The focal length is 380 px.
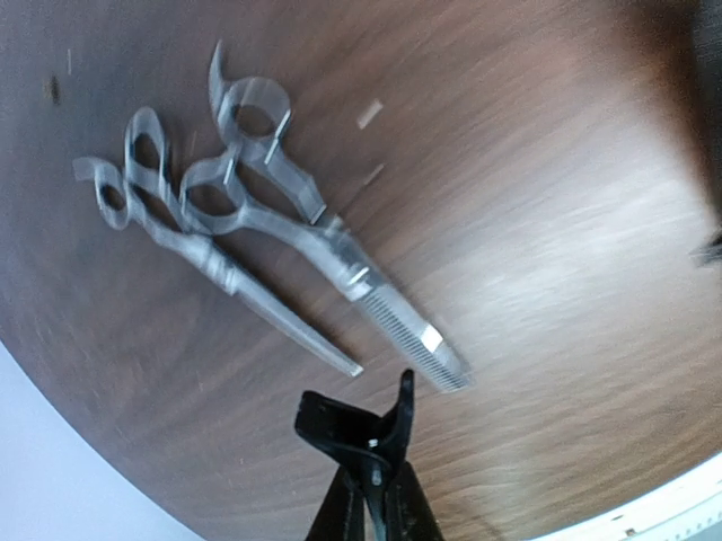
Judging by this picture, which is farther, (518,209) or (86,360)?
(86,360)

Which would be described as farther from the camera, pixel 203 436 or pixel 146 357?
pixel 203 436

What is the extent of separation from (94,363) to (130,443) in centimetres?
8.3

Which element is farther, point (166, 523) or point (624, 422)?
point (166, 523)

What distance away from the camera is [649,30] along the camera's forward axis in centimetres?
9.0

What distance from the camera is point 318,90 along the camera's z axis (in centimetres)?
12.2

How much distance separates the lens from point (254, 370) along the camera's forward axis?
0.182 meters

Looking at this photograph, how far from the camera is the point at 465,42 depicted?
10.7cm

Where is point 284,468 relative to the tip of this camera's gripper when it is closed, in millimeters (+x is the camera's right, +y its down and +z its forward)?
(-55, 65, 123)

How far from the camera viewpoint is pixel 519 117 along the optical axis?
115 millimetres

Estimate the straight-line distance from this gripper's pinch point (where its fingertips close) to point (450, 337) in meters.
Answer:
0.077

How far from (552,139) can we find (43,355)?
1.188 feet

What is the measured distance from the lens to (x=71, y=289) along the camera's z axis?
0.604 feet

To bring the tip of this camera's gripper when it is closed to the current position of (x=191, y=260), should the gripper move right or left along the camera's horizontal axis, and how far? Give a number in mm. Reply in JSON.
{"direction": "left", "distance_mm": 83}

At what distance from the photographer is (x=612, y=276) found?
133mm

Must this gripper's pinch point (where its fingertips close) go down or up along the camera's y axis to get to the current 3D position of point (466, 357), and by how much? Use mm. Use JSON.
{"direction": "up", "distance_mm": 20}

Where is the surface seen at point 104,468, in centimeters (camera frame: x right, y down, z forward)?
(-26.1, 18.3, 27.9)

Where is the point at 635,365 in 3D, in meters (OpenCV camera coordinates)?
(0.126, 0.040, 0.148)

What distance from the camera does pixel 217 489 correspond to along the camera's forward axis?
0.814 feet

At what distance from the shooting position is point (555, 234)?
13.0 centimetres

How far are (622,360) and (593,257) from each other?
0.057 m

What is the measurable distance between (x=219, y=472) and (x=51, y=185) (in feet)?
0.715

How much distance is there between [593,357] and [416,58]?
0.473 ft

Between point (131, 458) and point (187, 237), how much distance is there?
0.239m

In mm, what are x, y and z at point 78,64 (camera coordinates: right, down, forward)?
(-141, -104, 125)

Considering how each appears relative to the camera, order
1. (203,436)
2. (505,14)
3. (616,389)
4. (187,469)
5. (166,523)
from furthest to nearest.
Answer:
(166,523) > (187,469) > (203,436) > (616,389) > (505,14)

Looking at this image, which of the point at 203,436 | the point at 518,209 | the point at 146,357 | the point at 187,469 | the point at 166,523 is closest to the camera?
the point at 518,209
